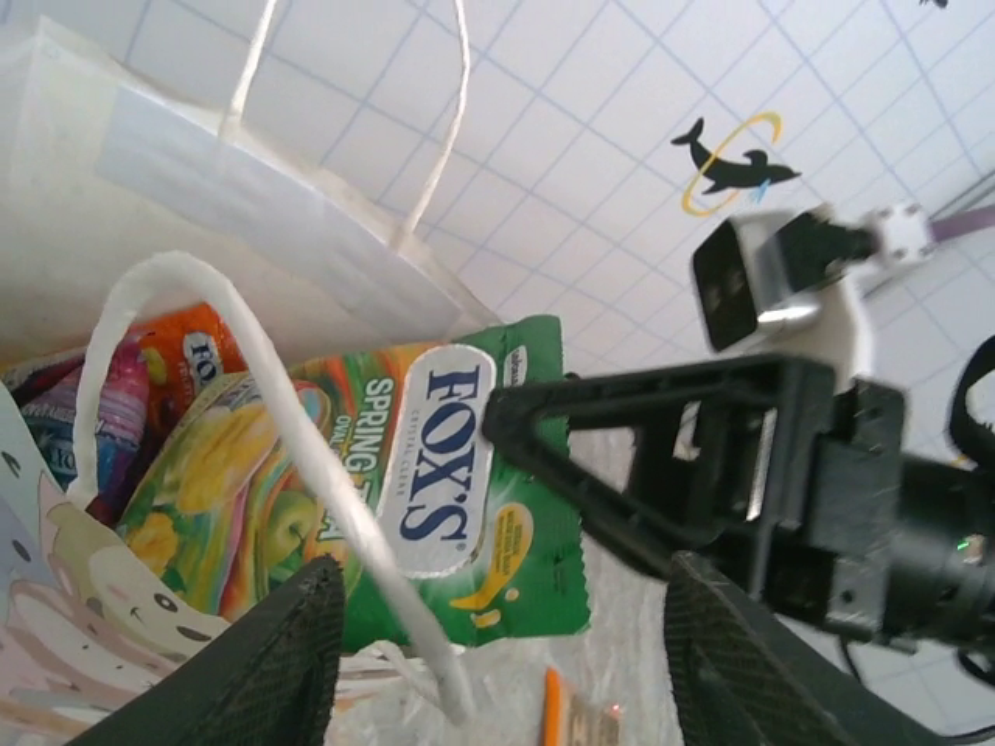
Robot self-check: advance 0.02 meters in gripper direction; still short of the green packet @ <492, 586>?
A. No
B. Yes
B
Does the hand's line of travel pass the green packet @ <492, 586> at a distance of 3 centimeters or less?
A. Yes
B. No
B
